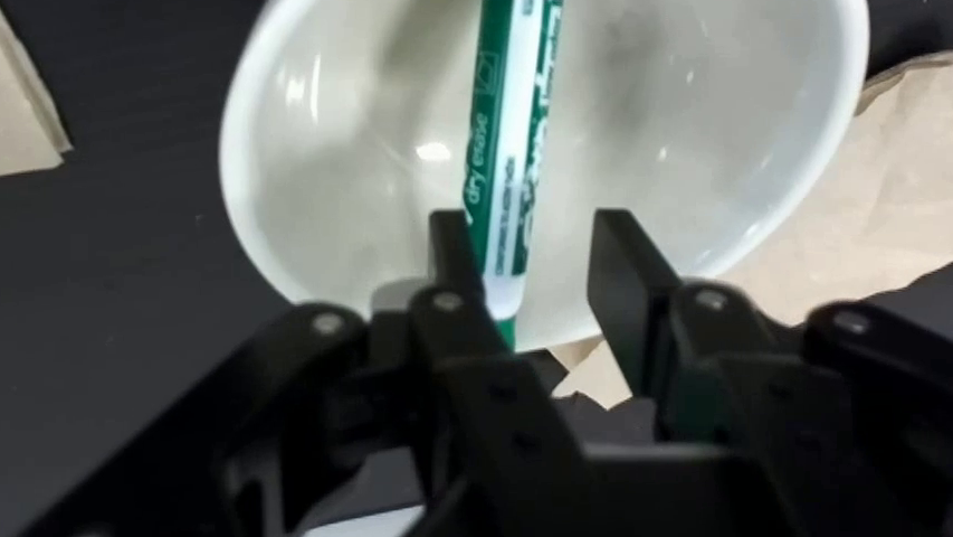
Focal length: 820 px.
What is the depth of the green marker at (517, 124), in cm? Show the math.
Physical size: about 1.6 cm
Edge pixels: (469, 119), (546, 128)
Apparent size = sqrt((546 - 469)^2 + (128 - 119)^2) = 78 px
Depth = focal length * physical size / apparent size = 820 * 1.6 / 78 = 16.8 cm
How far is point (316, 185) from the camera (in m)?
0.183
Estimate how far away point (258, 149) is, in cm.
15.8
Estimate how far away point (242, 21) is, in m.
0.202
